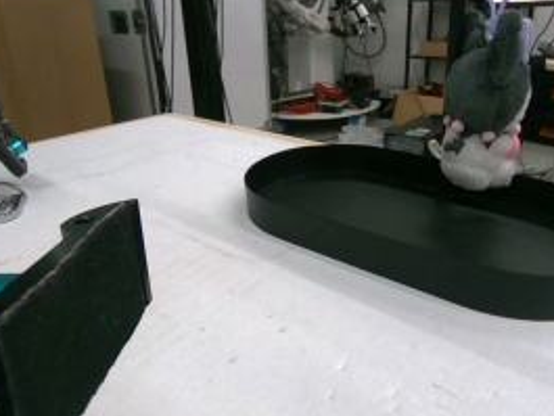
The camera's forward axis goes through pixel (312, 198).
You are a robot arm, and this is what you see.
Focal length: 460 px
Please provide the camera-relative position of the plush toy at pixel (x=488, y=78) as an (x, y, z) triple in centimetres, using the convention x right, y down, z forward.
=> [11.8, -8.1, 30.7]
